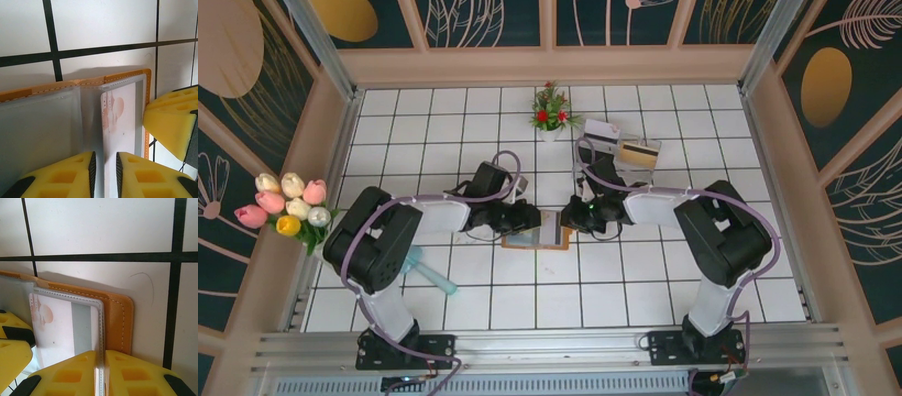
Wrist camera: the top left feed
Is the pale card at pixel 122,124 left or right of the gripper, and by how much? Give it in centimetres. Answer: 1.1 centimetres right
Teleop check — nudging the hand 1 centimetre forward, would it still be short of the pale card at pixel 122,124? Answer: Yes
